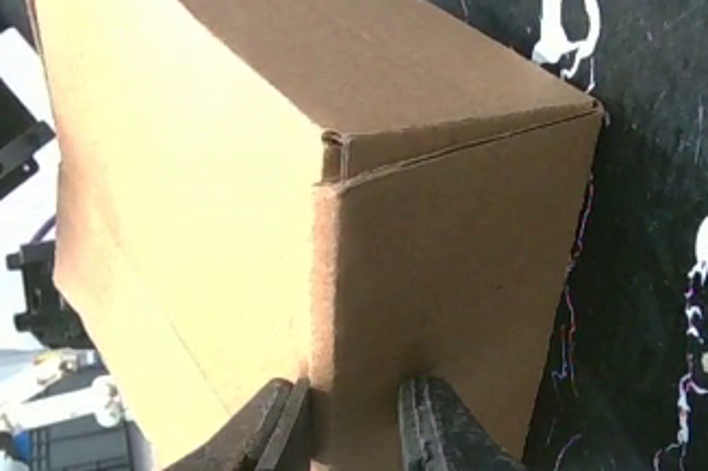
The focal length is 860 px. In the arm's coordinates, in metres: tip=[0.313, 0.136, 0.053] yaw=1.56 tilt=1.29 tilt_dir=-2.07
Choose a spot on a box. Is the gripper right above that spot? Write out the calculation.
Box: pixel (322, 185)
Going straight down, the gripper lands at: (504, 368)
Gap right in the image ≈ 0.014 m (as if seen from straight overhead; perspective puts the point's pixel left of the landing spot)
Gap up in the image ≈ 0.042 m
Image right, in the arm's axes = (cos(yaw), sin(yaw)) = (cos(1.56), sin(1.56)) = (0.011, 1.000)
Image up, in the arm's axes = (-sin(yaw), cos(yaw)) = (-1.000, 0.011)
Move = gap right · image right + gap up · image up = 0.014 · (0.011, 1.000) + 0.042 · (-1.000, 0.011) = (-0.042, 0.014) m
Goal = tip + move = (0.313, 0.136) + (-0.042, 0.014) = (0.271, 0.150) m
Length of the move = √((-0.042)² + 0.014²) = 0.044 m
Lined up (within 0.02 m)? 0.044 ≥ 0.02, so no
